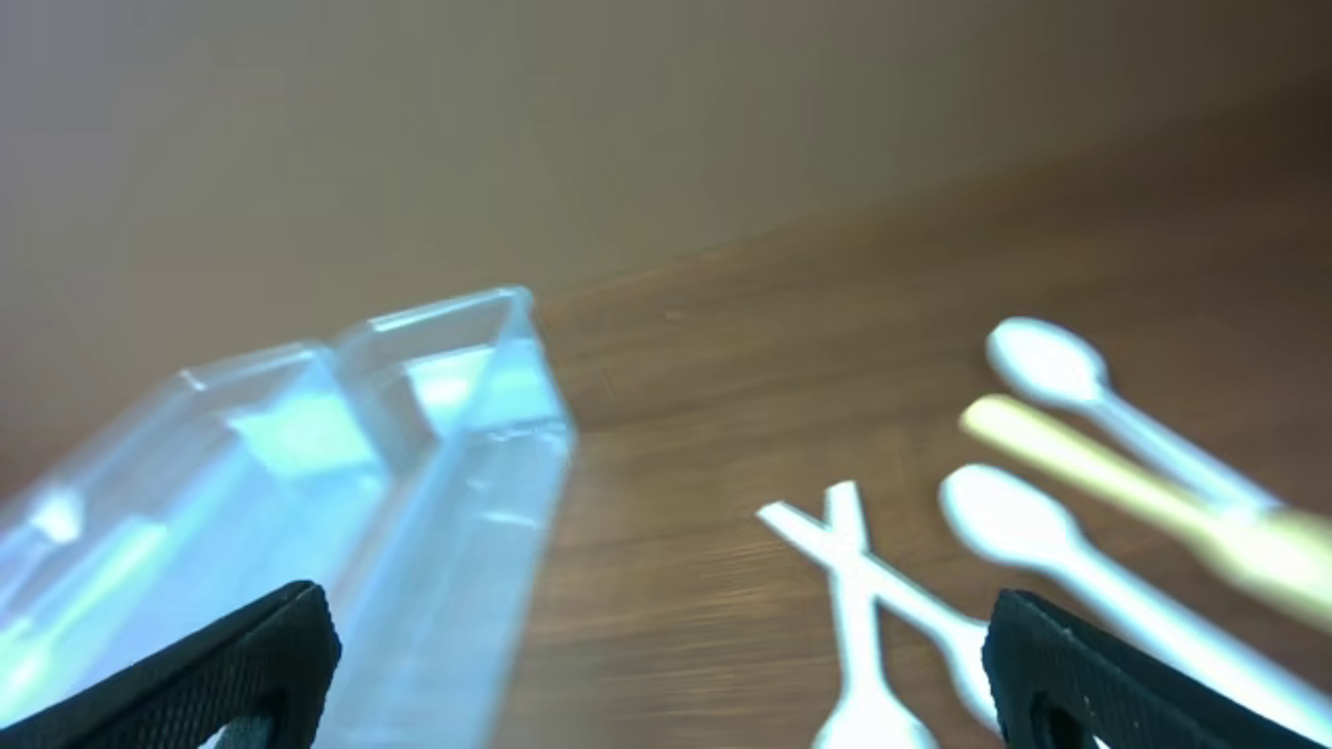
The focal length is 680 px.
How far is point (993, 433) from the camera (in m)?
0.315
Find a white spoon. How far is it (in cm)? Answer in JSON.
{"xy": [1047, 363], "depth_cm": 33.7}
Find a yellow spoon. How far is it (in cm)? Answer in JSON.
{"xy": [1264, 552], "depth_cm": 23.2}
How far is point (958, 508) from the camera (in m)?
0.286
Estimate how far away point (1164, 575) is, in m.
0.236
